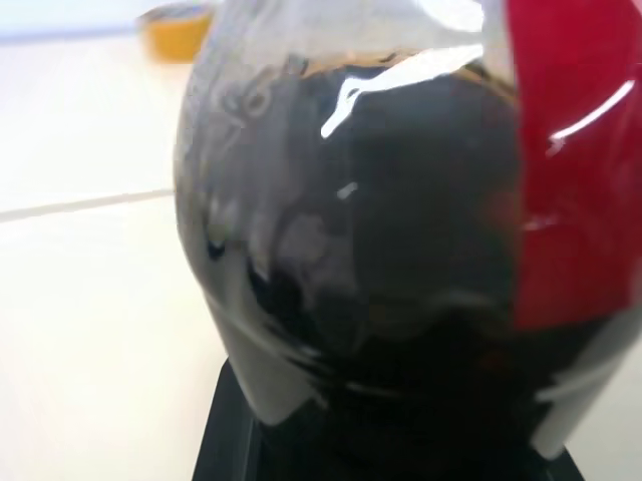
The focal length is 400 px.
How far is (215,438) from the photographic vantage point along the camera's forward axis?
0.107m
